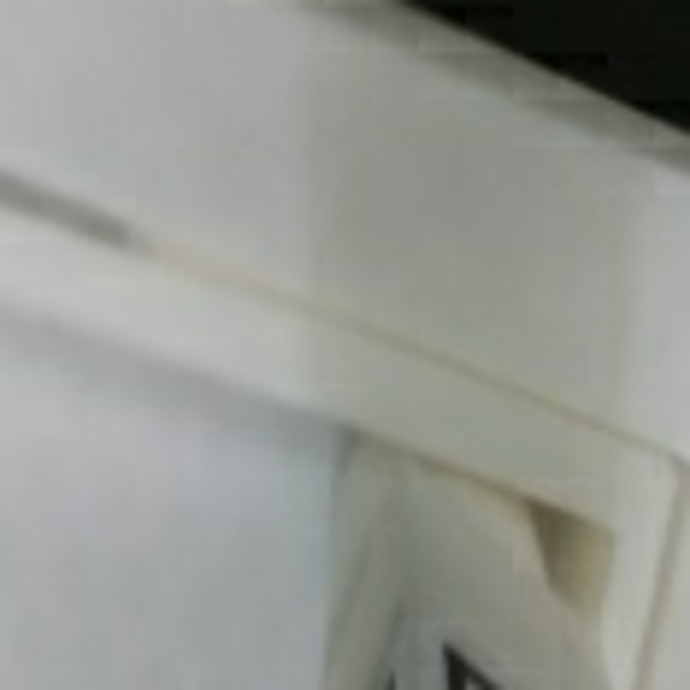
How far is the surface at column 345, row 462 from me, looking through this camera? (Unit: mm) ~146 mm
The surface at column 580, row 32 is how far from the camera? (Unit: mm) ~136 mm
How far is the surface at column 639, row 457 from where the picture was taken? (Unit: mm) ~117 mm
